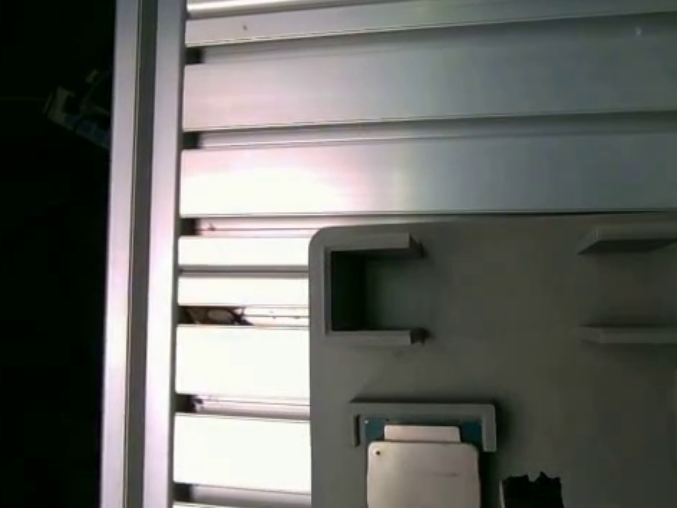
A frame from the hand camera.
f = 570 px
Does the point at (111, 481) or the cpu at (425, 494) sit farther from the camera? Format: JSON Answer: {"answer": "point at (111, 481)"}
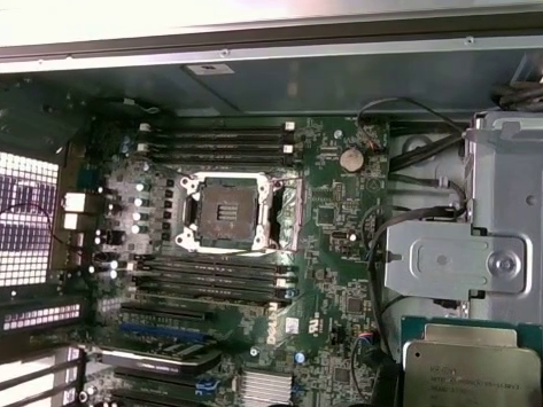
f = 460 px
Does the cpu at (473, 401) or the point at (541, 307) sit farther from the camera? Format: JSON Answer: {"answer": "point at (541, 307)"}
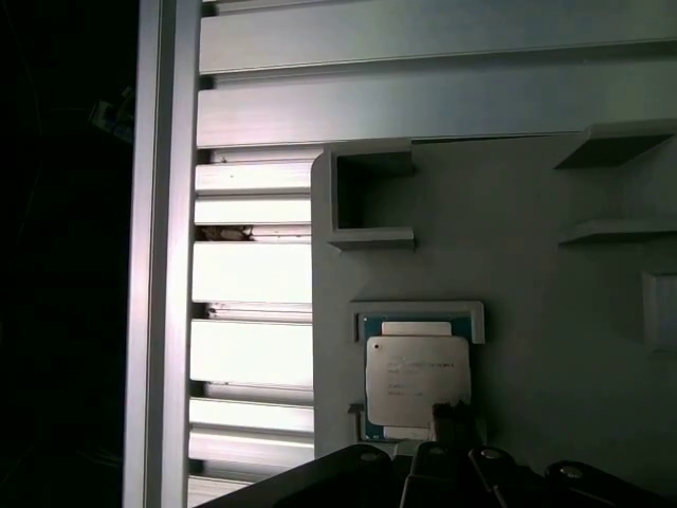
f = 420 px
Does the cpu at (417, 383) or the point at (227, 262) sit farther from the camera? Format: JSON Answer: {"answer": "point at (227, 262)"}
